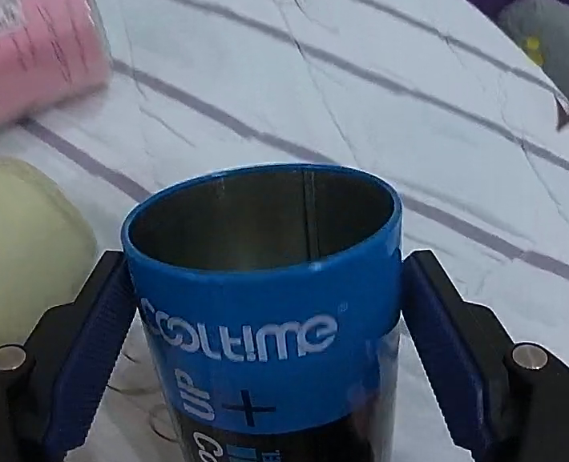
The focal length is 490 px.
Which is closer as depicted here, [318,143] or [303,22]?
[318,143]

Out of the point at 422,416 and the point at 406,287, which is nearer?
the point at 406,287

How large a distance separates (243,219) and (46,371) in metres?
0.073

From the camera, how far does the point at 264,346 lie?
91mm

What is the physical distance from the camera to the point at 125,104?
24.7 centimetres

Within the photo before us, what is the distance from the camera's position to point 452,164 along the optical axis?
245 mm

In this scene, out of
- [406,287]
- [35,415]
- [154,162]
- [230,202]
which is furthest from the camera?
[154,162]

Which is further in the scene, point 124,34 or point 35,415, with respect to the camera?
point 124,34

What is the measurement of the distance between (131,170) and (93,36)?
68 millimetres

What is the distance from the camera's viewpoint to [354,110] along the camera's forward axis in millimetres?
256

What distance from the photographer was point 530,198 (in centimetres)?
23.9

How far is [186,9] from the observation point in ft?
0.927

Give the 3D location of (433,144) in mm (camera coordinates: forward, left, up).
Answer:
(250, -79, 44)

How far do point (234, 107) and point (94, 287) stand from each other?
17.4 centimetres

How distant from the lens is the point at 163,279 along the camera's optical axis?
9.1cm

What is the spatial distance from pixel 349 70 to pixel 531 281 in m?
0.153

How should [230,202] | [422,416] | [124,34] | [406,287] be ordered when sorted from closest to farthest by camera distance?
[406,287]
[230,202]
[422,416]
[124,34]

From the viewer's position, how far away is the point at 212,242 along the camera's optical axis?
0.441 feet

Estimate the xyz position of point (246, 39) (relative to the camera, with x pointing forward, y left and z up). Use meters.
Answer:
(0.274, 0.022, 0.112)

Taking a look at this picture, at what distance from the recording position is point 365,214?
0.405 feet

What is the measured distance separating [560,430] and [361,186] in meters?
0.077

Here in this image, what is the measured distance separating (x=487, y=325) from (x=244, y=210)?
0.073m

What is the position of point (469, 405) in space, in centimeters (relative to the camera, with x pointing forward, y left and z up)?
(7.6, -3.1, -3.1)
